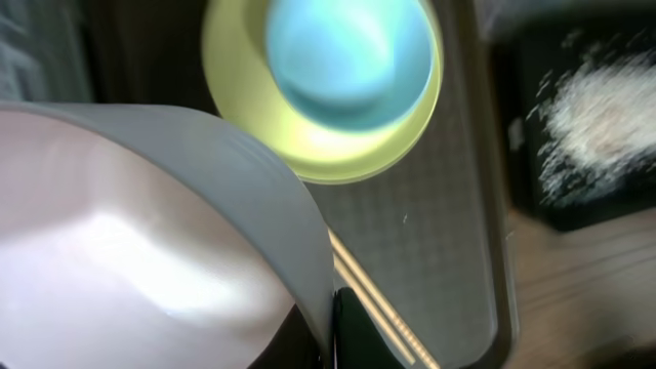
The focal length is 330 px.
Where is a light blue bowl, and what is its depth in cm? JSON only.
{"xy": [352, 52], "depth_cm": 27.4}
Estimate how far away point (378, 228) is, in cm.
29.2
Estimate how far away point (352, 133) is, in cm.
26.8
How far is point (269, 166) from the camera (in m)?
0.098
